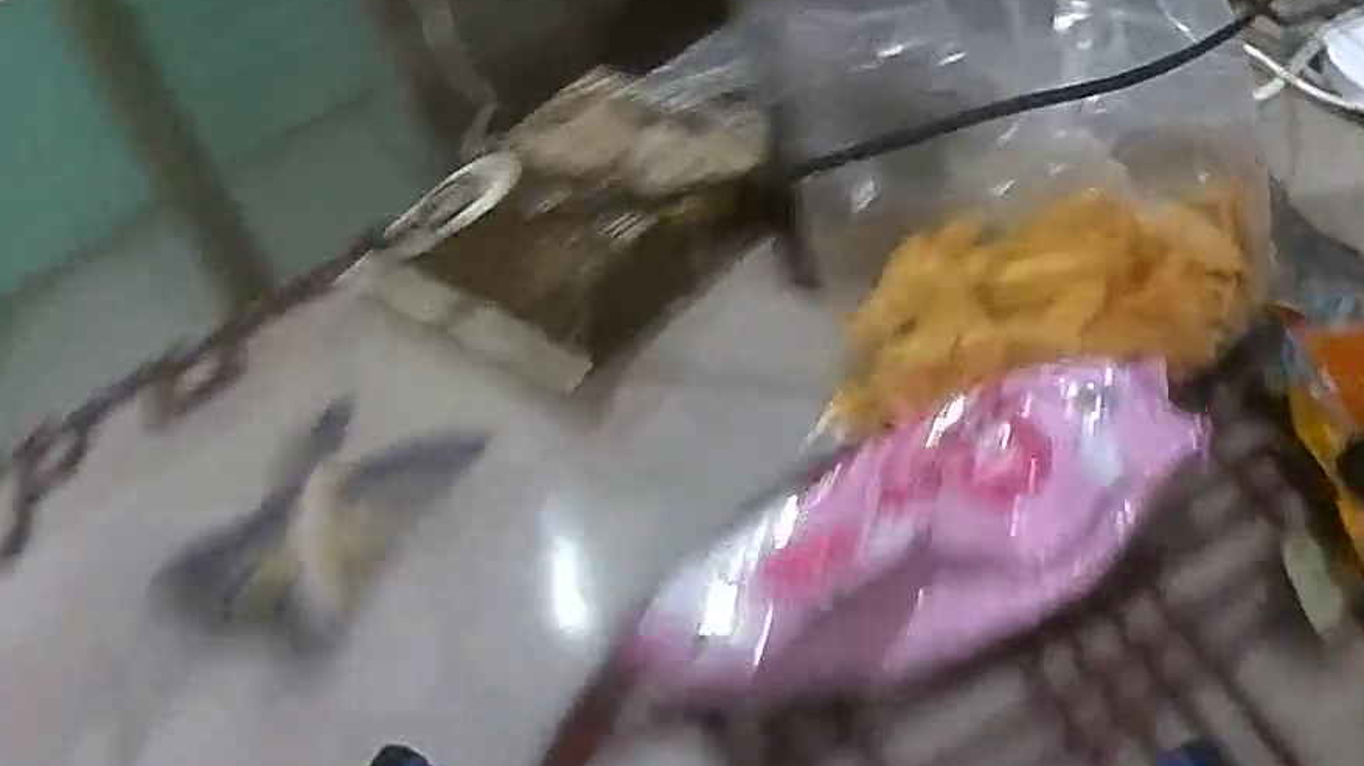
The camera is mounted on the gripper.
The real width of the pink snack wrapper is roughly 2.4 inches.
